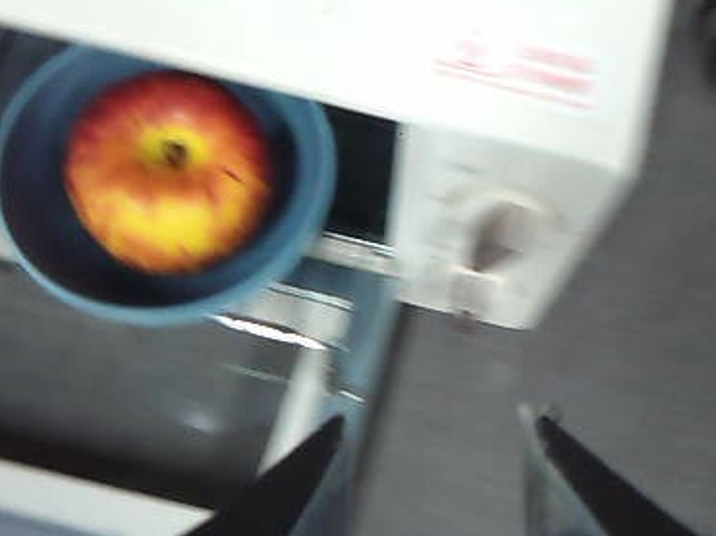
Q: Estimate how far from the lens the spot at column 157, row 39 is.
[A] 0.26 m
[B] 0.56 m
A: [A] 0.26 m
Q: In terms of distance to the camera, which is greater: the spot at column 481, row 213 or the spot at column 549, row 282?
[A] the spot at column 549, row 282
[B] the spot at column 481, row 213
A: [A] the spot at column 549, row 282
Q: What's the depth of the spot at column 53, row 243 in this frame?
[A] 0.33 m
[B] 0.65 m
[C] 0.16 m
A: [A] 0.33 m
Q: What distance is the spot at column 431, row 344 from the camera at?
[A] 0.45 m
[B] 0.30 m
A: [A] 0.45 m
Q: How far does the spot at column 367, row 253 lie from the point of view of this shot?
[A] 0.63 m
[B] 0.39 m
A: [B] 0.39 m
